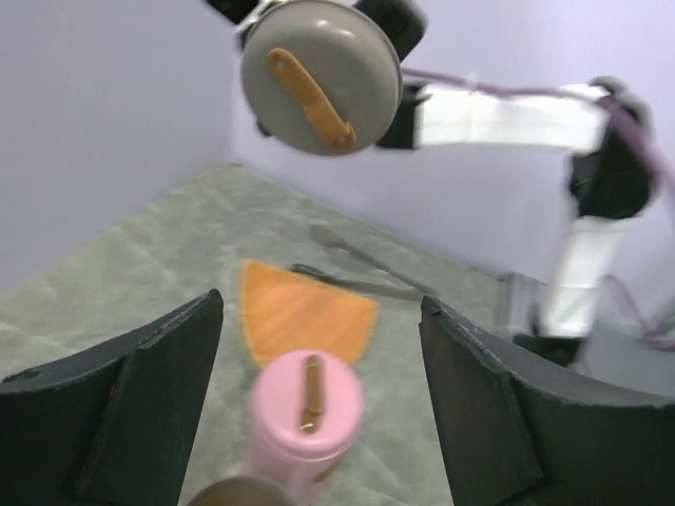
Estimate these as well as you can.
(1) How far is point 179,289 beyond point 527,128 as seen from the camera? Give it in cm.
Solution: 24.4 centimetres
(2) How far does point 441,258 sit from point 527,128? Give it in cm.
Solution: 49.6 centimetres
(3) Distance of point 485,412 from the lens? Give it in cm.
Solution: 8.4 centimetres
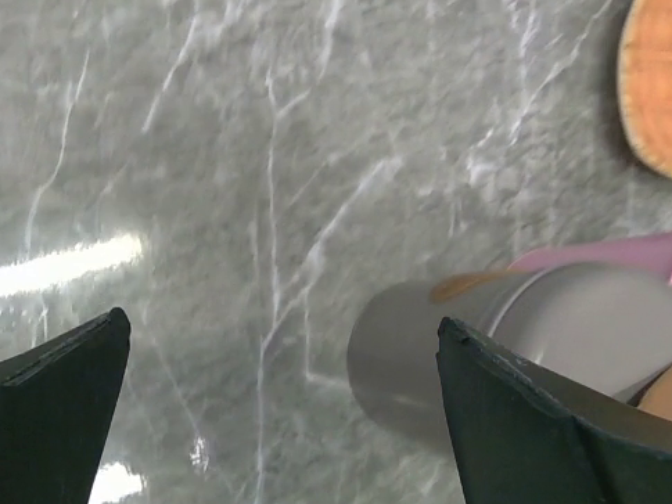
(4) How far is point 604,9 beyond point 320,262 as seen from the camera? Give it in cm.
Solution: 9.8 centimetres
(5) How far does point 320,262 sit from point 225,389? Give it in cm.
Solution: 9.9 centimetres
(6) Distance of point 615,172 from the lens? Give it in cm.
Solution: 43.7 centimetres
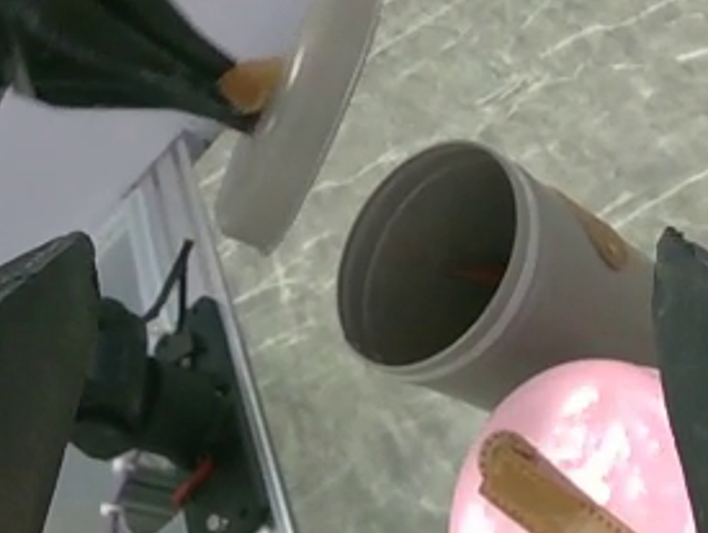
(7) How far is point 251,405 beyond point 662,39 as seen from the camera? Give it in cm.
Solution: 15.1 centimetres
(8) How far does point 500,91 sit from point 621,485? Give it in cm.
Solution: 38.3 centimetres
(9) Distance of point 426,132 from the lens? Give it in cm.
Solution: 70.4 centimetres
